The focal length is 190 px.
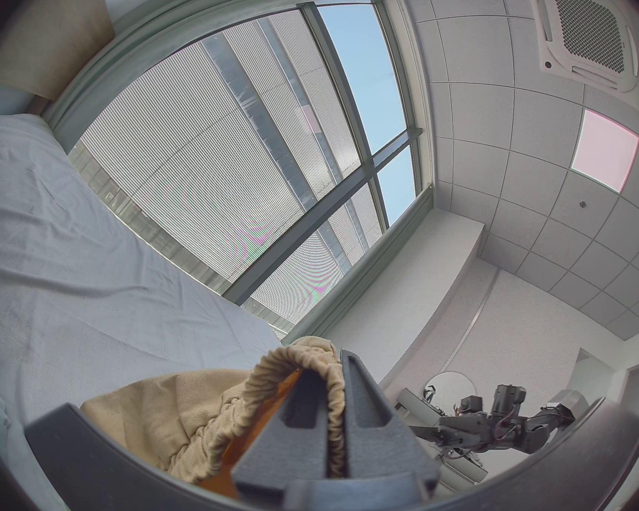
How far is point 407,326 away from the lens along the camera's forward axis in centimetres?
177.5

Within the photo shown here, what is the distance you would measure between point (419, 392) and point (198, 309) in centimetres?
249.0

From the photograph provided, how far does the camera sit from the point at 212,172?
99.7cm

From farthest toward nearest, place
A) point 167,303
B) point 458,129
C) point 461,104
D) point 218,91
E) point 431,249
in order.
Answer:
point 431,249, point 458,129, point 461,104, point 218,91, point 167,303

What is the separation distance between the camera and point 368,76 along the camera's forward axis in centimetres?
129.1

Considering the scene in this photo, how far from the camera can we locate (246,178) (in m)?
1.15

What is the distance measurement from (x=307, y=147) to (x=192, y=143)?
78.4cm

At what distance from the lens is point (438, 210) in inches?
97.07

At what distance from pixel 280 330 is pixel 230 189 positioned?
1.32 metres

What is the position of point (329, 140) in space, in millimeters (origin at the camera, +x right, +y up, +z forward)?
(72, 917, 1393)

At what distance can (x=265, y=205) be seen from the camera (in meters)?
1.31

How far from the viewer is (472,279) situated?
2.35 metres

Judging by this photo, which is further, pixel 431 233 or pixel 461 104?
pixel 431 233

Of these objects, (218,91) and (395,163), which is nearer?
(218,91)

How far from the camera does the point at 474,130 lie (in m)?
1.33

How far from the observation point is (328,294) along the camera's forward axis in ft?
6.26

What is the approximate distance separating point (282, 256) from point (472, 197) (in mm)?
2336

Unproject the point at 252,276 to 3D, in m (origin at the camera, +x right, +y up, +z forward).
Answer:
(-0.494, -0.157, 1.386)

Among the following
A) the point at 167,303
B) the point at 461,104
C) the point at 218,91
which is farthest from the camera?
the point at 461,104

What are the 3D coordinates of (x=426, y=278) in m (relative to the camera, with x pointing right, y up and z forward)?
(1.209, -0.266, 1.988)

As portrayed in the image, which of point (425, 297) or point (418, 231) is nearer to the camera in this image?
point (425, 297)

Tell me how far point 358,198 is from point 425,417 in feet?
7.49

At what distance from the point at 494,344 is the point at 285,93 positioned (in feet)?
11.09
